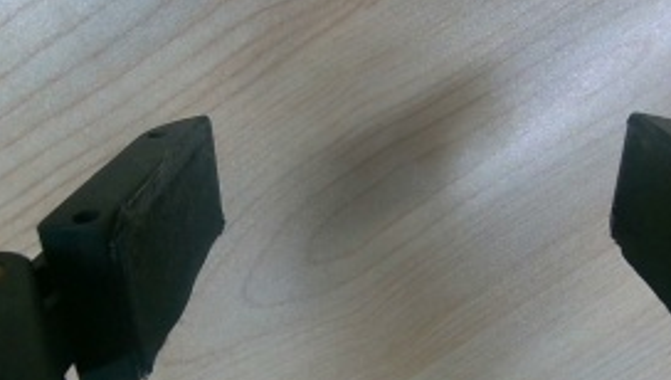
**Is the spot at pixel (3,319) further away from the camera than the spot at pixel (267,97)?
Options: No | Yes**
No

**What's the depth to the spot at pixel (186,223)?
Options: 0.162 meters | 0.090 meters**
0.090 meters

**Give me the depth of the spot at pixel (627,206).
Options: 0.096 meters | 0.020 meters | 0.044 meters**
0.096 meters

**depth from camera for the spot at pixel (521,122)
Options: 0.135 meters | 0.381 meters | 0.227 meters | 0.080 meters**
0.135 meters

